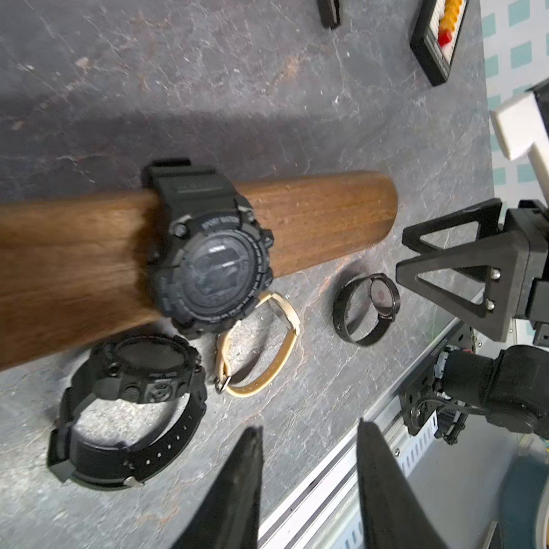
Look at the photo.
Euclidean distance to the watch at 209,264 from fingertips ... 6.8 centimetres
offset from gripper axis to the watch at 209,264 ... 3.8 centimetres left, 3.5 centimetres up
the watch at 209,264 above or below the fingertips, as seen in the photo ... above
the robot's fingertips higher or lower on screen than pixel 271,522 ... higher
